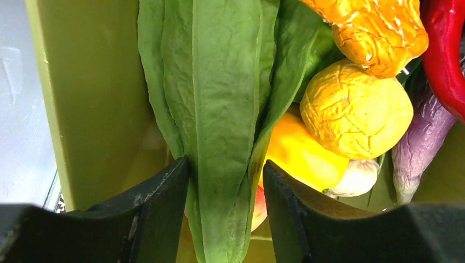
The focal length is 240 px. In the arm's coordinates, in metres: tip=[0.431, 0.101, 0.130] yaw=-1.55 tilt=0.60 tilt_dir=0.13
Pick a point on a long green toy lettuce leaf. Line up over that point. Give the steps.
Long green toy lettuce leaf: pixel (219, 82)
Spot straight below the gripper: (225, 163)
Error right in the picture ≈ 0.000 m
Error up in the picture ≈ 0.052 m
Picture right, in the arm's axes = (cos(yaw), sin(yaw)) = (cos(-1.55), sin(-1.55)) = (0.021, -1.000)
Picture up, in the arm's axes = (-sin(yaw), cos(yaw)) = (1.000, 0.021)
Move = error right × picture right + error up × picture up = 0.000 × (0.021, -1.000) + 0.052 × (1.000, 0.021) = (0.052, 0.001) m
Goal = tip + move = (0.431, 0.101) + (0.052, 0.001) = (0.483, 0.102) m
Length of the move = √(0.052² + 0.001²) = 0.052 m
Already lined up (within 0.02 m)? 0.052 ≥ 0.02, so no
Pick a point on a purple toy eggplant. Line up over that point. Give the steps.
Purple toy eggplant: pixel (422, 148)
Spot straight below the gripper: (225, 163)
Error right in the picture ≈ 0.157 m
Error up in the picture ≈ -0.005 m (as if seen from straight overhead; perspective puts the point's pixel above the landing spot)
Picture right, in the arm's axes = (cos(yaw), sin(yaw)) = (cos(-1.55), sin(-1.55)) = (0.021, -1.000)
Picture up, in the arm's axes = (-sin(yaw), cos(yaw)) = (1.000, 0.021)
Move = error right × picture right + error up × picture up = 0.157 × (0.021, -1.000) + (-0.005) × (1.000, 0.021) = (-0.002, -0.157) m
Goal = tip + move = (0.431, 0.101) + (-0.002, -0.157) = (0.429, -0.056) m
Length of the move = √((-0.002)² + (-0.157)²) = 0.157 m
Already lined up (within 0.02 m)? 0.157 ≥ 0.02, so no
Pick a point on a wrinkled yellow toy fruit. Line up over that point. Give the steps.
Wrinkled yellow toy fruit: pixel (353, 109)
Spot straight below the gripper: (225, 163)
Error right in the picture ≈ 0.067 m
Error up in the picture ≈ 0.039 m
Picture right, in the arm's axes = (cos(yaw), sin(yaw)) = (cos(-1.55), sin(-1.55)) = (0.021, -1.000)
Picture up, in the arm's axes = (-sin(yaw), cos(yaw)) = (1.000, 0.021)
Move = error right × picture right + error up × picture up = 0.067 × (0.021, -1.000) + 0.039 × (1.000, 0.021) = (0.040, -0.066) m
Goal = tip + move = (0.431, 0.101) + (0.040, -0.066) = (0.471, 0.035) m
Length of the move = √(0.040² + (-0.066)²) = 0.077 m
Already lined up (within 0.02 m)? 0.077 ≥ 0.02, so no
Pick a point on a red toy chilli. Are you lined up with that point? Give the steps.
Red toy chilli: pixel (446, 49)
Spot straight below the gripper: (225, 163)
Error right in the picture ≈ 0.123 m
Error up in the picture ≈ 0.068 m
Picture right, in the arm's axes = (cos(yaw), sin(yaw)) = (cos(-1.55), sin(-1.55)) = (0.021, -1.000)
Picture up, in the arm's axes = (-sin(yaw), cos(yaw)) = (1.000, 0.021)
Move = error right × picture right + error up × picture up = 0.123 × (0.021, -1.000) + 0.068 × (1.000, 0.021) = (0.071, -0.122) m
Goal = tip + move = (0.431, 0.101) + (0.071, -0.122) = (0.502, -0.021) m
Length of the move = √(0.071² + (-0.122)²) = 0.141 m
Lined up (within 0.02 m)? 0.141 ≥ 0.02, so no
